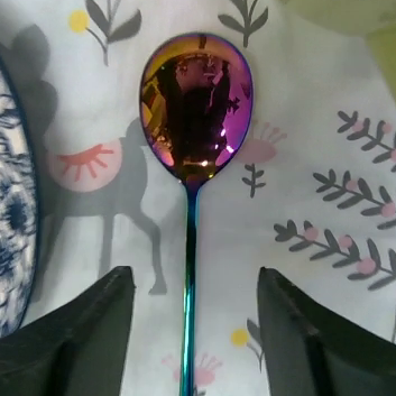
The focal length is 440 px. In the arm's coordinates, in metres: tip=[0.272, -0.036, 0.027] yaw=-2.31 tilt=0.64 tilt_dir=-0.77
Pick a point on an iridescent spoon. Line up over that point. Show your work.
Iridescent spoon: pixel (195, 105)
Spot straight below the gripper: (193, 254)
Gap right in the image ~ 0.001 m
Gap up in the image ~ 0.057 m
Image right, in the arm's axes = (cos(yaw), sin(yaw)) = (cos(-2.31), sin(-2.31)) = (-0.674, -0.739)
Image up, in the arm's axes = (-sin(yaw), cos(yaw)) = (0.739, -0.674)
Move = gap right * image right + gap up * image up = 0.001 * (-0.674, -0.739) + 0.057 * (0.739, -0.674) = (0.041, -0.039) m
New position = tip + move = (0.272, -0.036) + (0.041, -0.039) = (0.313, -0.075) m
Distance to move = sqrt(0.041**2 + (-0.039)**2) = 0.057 m
Already lined up (within 0.02 m)? 0.057 >= 0.02, so no
